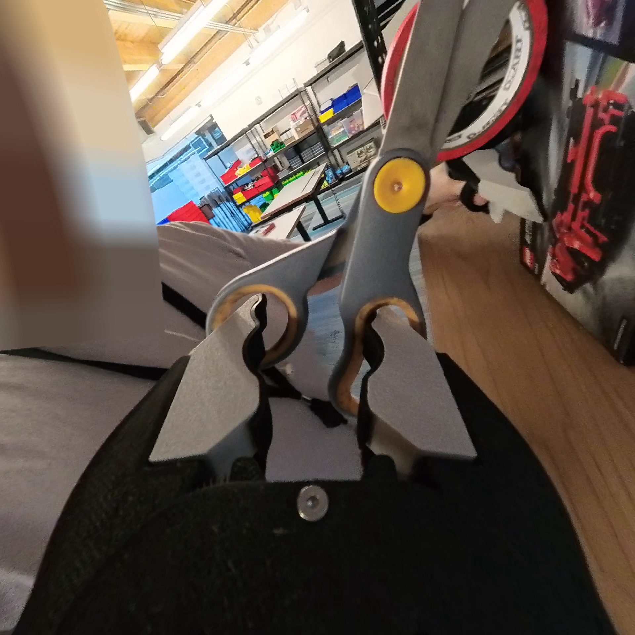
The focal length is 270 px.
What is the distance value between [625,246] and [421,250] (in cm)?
25.2

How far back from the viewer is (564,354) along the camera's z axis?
0.665 feet

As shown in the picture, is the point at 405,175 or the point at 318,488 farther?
the point at 405,175

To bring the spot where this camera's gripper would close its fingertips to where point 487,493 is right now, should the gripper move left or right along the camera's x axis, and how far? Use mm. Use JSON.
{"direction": "right", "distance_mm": 37}

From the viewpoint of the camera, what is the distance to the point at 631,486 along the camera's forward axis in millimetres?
142

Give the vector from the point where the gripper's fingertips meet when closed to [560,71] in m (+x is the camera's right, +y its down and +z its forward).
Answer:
(0.146, -0.133, 0.005)

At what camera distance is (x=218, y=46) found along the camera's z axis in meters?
4.90

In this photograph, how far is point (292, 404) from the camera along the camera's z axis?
30.7cm

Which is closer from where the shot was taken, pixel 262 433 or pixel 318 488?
pixel 318 488

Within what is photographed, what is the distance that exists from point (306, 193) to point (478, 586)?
326.3 centimetres

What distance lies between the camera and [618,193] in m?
0.14

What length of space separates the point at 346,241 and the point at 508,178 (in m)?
0.21

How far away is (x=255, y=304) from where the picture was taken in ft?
0.40

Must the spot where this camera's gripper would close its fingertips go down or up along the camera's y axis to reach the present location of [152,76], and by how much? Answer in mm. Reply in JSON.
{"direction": "up", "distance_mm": 2599}

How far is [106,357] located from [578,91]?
0.38m

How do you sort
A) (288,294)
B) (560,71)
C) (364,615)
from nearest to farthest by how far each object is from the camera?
1. (364,615)
2. (288,294)
3. (560,71)

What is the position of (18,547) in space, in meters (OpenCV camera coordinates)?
(-0.173, 0.133, 0.154)

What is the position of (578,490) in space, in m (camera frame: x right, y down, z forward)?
(0.147, 0.097, 0.150)

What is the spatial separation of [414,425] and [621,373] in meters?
0.21

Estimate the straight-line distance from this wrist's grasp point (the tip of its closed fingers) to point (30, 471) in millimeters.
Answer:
222

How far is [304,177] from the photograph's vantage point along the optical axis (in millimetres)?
3893

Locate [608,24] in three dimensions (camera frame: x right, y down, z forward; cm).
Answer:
(13.4, -13.5, 12.2)

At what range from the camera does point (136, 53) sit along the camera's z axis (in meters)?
4.13

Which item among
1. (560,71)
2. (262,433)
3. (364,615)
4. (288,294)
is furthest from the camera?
(560,71)

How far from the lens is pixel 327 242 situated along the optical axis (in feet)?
0.35

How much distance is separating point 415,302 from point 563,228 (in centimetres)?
17.4

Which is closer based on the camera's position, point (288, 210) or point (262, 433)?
point (262, 433)
